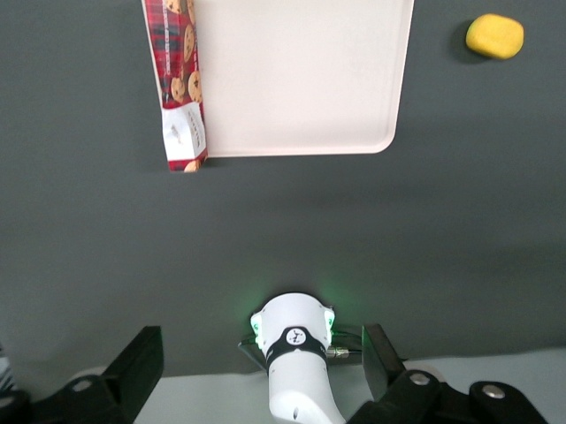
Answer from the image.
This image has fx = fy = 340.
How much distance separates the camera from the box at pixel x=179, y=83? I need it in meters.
That's 0.460 m.
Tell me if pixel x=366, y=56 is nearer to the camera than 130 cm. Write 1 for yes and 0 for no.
1
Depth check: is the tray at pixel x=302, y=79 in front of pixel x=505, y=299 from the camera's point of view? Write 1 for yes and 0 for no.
1
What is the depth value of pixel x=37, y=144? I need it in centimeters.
Looks like 54.8 cm.
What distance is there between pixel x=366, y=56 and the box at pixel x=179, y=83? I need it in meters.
My estimate is 0.279 m.
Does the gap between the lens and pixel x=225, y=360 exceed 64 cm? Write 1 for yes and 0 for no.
1
